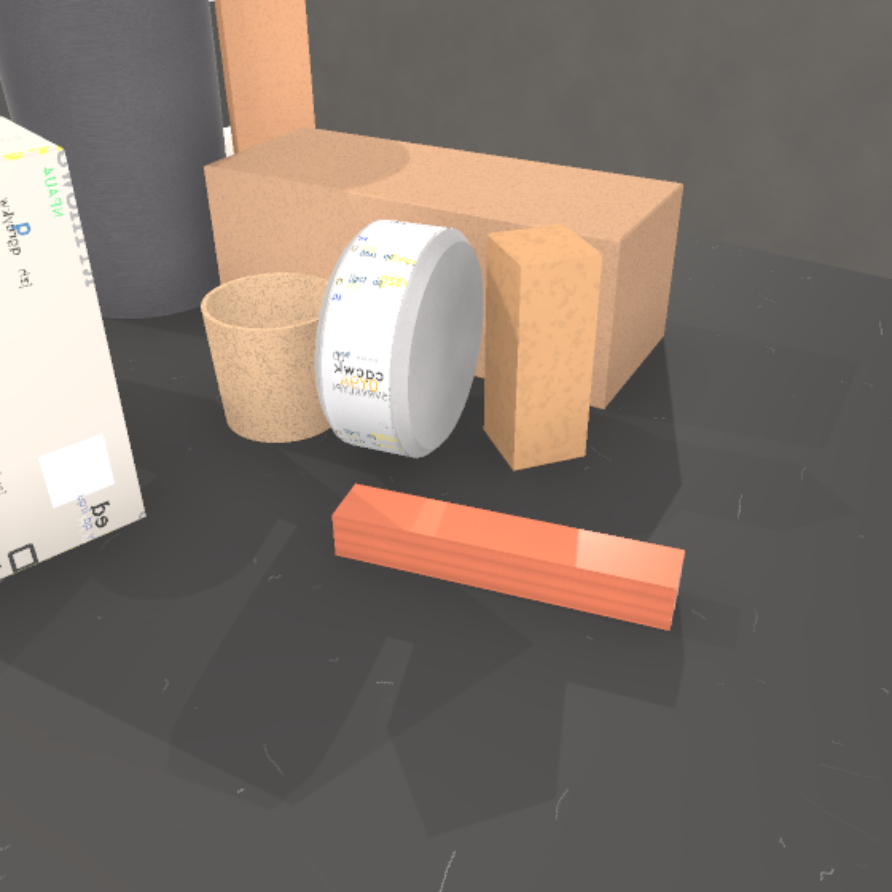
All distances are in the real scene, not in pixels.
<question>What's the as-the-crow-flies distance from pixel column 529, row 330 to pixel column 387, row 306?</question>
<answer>about 50 mm</answer>
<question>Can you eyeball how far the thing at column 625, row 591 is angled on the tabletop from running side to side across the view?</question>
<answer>about 19 degrees</answer>
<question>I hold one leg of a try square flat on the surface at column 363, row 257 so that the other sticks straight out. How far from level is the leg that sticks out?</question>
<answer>about 65 degrees</answer>
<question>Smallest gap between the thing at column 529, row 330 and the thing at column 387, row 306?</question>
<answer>about 10 mm</answer>
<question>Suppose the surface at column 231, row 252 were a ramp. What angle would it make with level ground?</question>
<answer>about 90 degrees</answer>
